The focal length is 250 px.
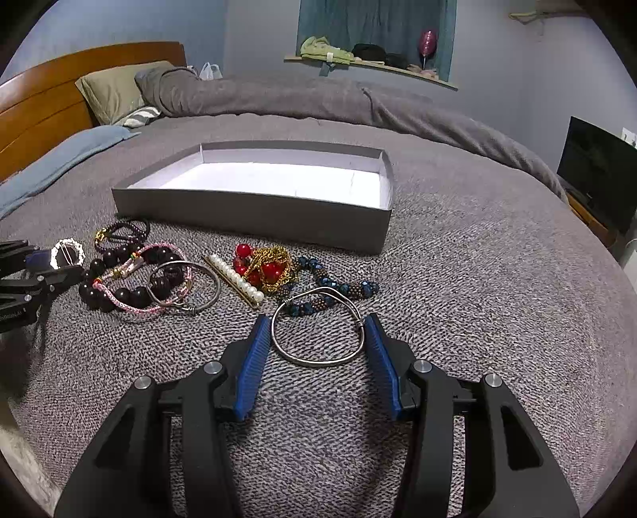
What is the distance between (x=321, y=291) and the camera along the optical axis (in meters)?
0.141

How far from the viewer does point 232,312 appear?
0.416 ft

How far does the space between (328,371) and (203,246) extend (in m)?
0.129

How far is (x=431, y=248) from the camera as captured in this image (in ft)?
0.597

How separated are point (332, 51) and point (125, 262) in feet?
7.711

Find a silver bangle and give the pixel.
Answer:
(319, 363)

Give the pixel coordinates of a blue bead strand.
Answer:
[342, 287]

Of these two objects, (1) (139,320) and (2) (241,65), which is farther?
(2) (241,65)

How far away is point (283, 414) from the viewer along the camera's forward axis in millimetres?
92

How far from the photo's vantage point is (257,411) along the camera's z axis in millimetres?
92

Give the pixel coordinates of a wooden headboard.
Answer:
(44, 100)

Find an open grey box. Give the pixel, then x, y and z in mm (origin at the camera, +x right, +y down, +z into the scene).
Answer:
(255, 215), at (-44, -33, 172)

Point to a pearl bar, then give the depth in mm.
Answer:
[236,278], 143 mm

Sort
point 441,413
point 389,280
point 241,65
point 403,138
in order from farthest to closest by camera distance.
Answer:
point 241,65 → point 403,138 → point 389,280 → point 441,413

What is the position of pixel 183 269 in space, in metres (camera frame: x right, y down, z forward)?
(-0.090, 0.005, 0.150)

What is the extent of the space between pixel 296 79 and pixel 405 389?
1.383 m

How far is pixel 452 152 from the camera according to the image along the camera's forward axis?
52.7cm

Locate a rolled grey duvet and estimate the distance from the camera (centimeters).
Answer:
(279, 96), 69.2 centimeters

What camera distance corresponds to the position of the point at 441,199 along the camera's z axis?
0.270 meters

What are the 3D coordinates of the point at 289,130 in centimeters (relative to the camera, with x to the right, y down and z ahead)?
(-6.4, -31.7, 53.3)

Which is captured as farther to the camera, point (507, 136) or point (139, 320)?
point (507, 136)

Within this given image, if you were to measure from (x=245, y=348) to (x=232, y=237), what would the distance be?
0.114 metres

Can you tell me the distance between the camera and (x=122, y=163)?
0.380m
